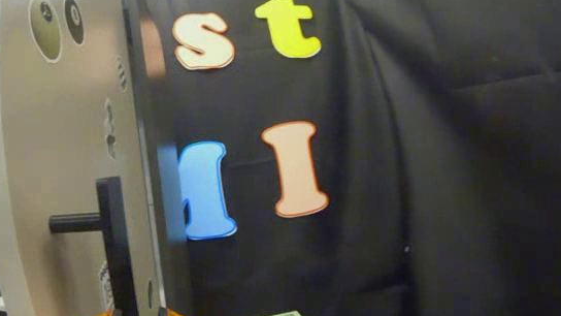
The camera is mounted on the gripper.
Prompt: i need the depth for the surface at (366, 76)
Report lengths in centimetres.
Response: About 100.5 centimetres.

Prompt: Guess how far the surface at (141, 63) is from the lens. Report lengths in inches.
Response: 16.0 inches or so.

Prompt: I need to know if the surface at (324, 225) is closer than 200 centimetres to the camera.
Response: yep

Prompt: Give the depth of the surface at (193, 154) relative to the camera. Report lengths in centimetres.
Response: Looks like 87.2 centimetres.

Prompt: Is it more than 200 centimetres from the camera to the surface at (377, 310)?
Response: nope

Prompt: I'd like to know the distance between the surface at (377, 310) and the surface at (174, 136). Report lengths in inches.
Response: My estimate is 35.7 inches.

